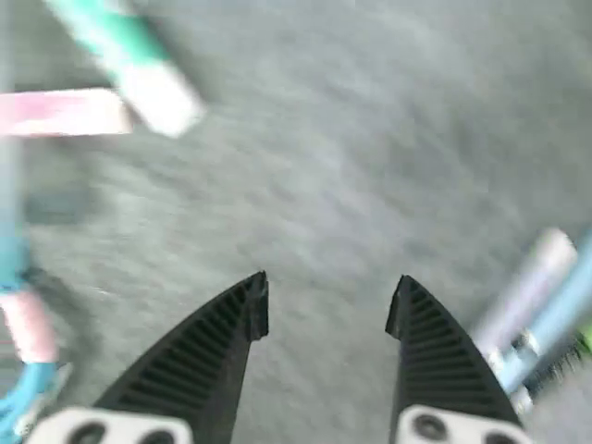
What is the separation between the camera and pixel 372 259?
203 mm

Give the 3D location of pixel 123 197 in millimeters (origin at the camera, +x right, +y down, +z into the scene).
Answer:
(-83, -11, 191)

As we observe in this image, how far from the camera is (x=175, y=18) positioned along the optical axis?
0.17 metres

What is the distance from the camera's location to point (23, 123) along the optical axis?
0.17 meters

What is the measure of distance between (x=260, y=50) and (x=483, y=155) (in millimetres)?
107

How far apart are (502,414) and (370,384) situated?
15.8cm

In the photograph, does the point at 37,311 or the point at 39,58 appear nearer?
the point at 39,58

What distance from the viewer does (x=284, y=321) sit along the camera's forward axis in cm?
21.3

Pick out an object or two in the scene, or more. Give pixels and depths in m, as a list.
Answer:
- pens (546, 306): 0.211 m
- glue stick (130, 55): 0.163 m

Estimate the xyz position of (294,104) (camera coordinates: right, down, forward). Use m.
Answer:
(-0.004, -0.050, 0.179)

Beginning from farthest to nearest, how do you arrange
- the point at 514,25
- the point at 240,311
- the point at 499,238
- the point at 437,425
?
the point at 499,238 > the point at 514,25 > the point at 240,311 > the point at 437,425

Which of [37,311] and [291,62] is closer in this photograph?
[291,62]

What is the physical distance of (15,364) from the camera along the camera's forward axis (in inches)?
8.66

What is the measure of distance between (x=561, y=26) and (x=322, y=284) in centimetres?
15.2

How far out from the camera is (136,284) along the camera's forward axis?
0.674 feet

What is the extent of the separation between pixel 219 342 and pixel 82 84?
13.4 cm

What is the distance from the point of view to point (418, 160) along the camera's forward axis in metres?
0.19

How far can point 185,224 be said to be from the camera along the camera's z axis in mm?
196
